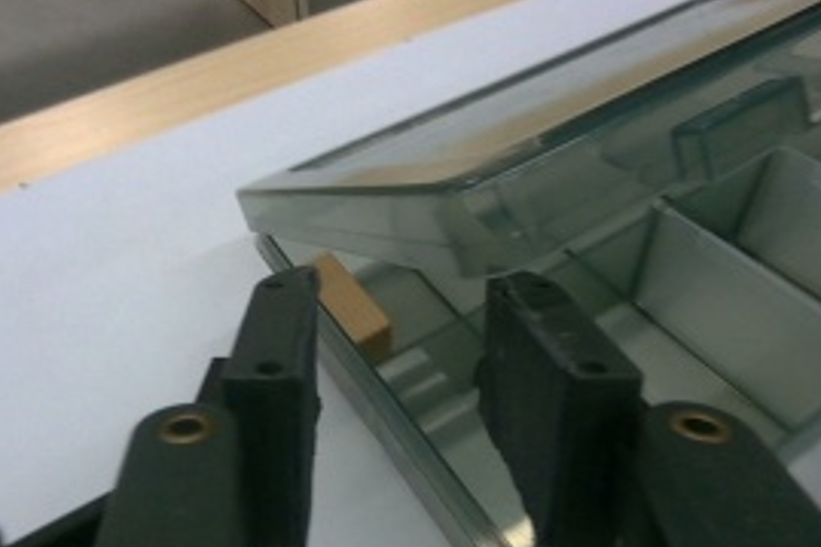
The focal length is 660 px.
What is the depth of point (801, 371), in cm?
17.1
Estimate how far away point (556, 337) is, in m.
0.083
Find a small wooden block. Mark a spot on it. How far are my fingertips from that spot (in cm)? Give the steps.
Where the fingertips would meet: at (407, 314), depth ≈ 11.2 cm
Small wooden block: at (355, 310), depth ≈ 18.7 cm
Ahead = object depth - fingertip depth = 18.7 - 11.2 = 7.5 cm
Right of the fingertips ≈ -0.8 cm
Down from the fingertips ≈ 0.3 cm
Distance = √(ahead² + right² + down²) = √(7.5² + (-0.8)² + 0.3²) = 7.5 cm
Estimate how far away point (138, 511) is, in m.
0.059
